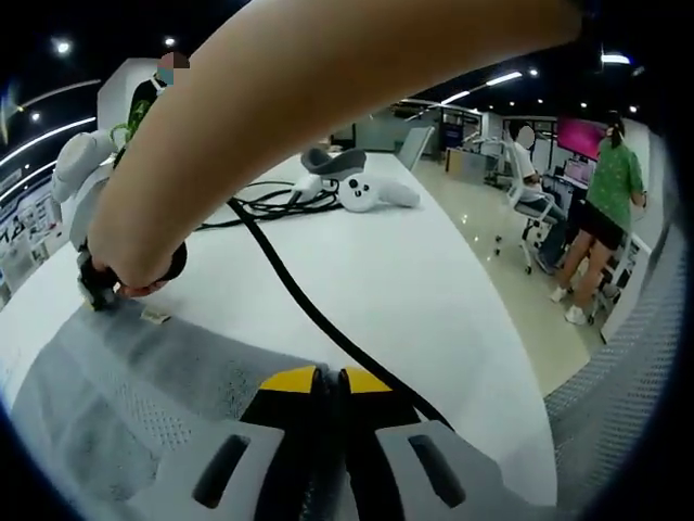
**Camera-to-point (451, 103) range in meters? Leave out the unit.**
4.738

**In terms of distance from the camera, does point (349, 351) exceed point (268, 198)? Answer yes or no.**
no

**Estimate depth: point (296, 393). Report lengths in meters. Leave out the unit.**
0.083

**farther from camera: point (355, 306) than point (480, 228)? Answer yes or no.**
no

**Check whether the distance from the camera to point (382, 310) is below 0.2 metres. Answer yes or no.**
yes

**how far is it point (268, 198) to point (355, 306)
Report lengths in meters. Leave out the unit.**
0.350

